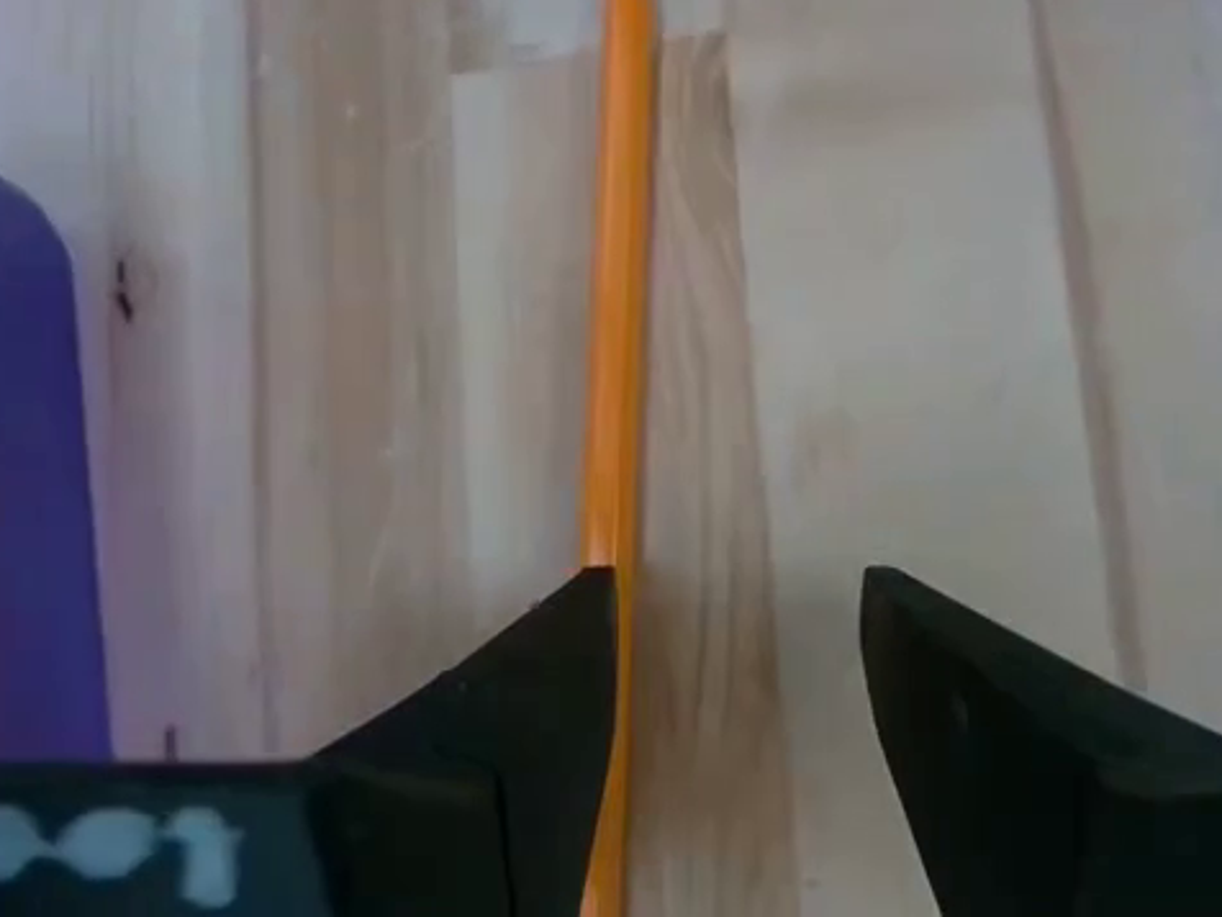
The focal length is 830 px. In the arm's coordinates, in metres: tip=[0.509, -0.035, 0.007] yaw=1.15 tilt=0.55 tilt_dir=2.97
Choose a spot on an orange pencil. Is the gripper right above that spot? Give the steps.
Orange pencil: pixel (614, 463)
Going straight down, the gripper lands at: (747, 607)
Gap right in the image ≈ -0.018 m
Gap up in the image ≈ 0.020 m
Image right, in the arm's axes = (cos(yaw), sin(yaw)) = (cos(1.15), sin(1.15)) = (0.408, 0.913)
Image up, in the arm's axes = (-sin(yaw), cos(yaw)) = (-0.913, 0.408)
Move = gap right × image right + gap up × image up = -0.018 × (0.408, 0.913) + 0.020 × (-0.913, 0.408) = (-0.026, -0.008) m
Goal = tip + move = (0.509, -0.035) + (-0.026, -0.008) = (0.483, -0.043) m
Length of the move = √((-0.026)² + (-0.008)²) = 0.027 m
Lined up (within 0.02 m)? 0.027 ≥ 0.02, so no
